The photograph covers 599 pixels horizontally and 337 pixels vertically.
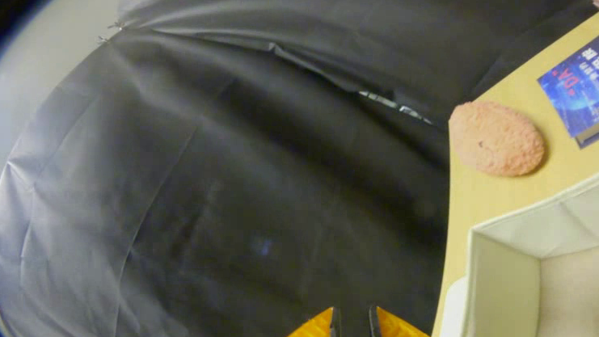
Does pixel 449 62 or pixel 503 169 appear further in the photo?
pixel 449 62

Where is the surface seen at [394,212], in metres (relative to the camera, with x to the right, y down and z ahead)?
(0.225, 0.120, 0.596)

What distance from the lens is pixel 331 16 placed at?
0.616m

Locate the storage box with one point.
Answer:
(581,286)

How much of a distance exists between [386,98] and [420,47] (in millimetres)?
223

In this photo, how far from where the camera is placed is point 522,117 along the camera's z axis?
30.0 cm

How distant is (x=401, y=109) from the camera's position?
75.8 cm

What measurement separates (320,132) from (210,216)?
350 millimetres

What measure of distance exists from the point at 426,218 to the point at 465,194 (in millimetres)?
162

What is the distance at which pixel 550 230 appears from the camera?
0.510ft

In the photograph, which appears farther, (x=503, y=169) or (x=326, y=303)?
(x=326, y=303)

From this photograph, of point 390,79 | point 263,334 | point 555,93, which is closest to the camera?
point 555,93

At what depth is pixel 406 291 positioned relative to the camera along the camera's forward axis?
509 mm

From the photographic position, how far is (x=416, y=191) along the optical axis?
0.633 meters

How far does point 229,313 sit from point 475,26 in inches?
37.75

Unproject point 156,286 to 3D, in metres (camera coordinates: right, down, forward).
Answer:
(-0.333, 0.271, 0.470)

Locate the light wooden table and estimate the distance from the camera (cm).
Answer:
[474,216], 40.9 cm

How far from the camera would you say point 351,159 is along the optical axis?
25.61 inches

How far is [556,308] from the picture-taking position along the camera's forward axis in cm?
15.4
